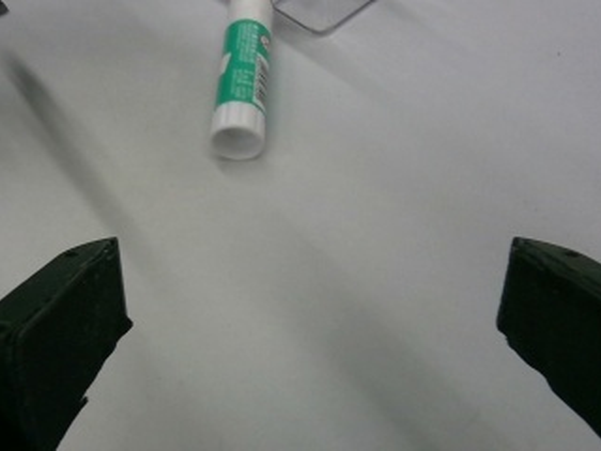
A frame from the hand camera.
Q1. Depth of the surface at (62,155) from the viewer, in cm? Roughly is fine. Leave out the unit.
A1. 21

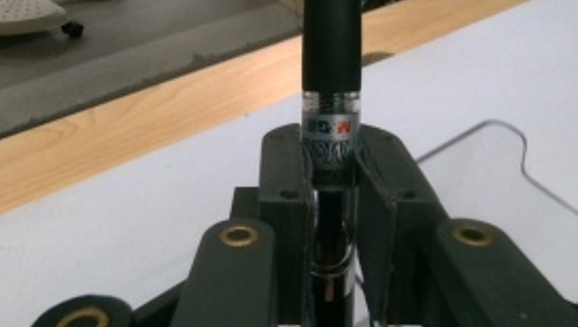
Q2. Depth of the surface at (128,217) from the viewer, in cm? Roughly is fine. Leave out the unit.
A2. 27

